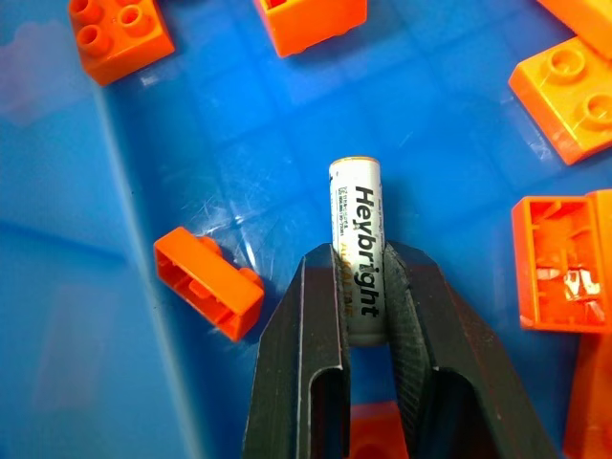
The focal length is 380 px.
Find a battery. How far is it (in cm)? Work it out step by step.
Pixel: (359, 251)
Edge pixels: (353, 157), (364, 345)
Apparent size = √((364 − 353)² + (345 − 157)²) = 188 px
Real size ≈ 4.7 cm
Depth = focal length × real size / apparent size = 380 × 4.7 / 188 = 9.5 cm
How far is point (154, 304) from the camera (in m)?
0.11
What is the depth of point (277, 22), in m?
0.11
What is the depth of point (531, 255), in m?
0.09
